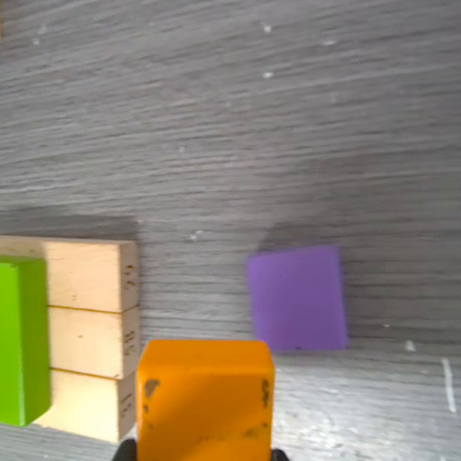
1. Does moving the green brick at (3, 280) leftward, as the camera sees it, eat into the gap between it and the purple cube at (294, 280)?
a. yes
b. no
b. no
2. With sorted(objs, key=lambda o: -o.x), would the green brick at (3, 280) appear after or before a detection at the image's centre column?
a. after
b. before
a. after
